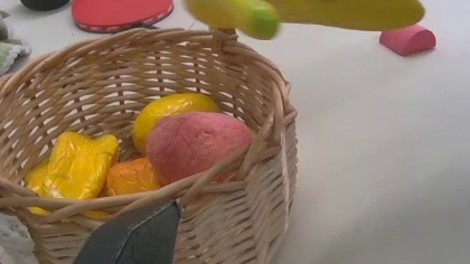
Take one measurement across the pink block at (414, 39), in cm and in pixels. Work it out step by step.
Physical size ≈ 5.9 cm
Endpoints: (384, 46), (434, 35)
Size in pixels = √((434 - 384)² + (46 - 35)²) = 51 px
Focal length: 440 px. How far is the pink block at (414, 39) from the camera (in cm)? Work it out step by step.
Distance = focal length × physical size / size in pixels = 440 × 5.9 / 51 = 50.9 cm
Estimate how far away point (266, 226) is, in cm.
27.1
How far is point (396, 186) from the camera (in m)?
0.352
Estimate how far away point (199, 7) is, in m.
0.195
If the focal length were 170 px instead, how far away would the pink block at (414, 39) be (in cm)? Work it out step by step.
Distance = focal length × physical size / size in pixels = 170 × 5.9 / 51 = 19.7 cm
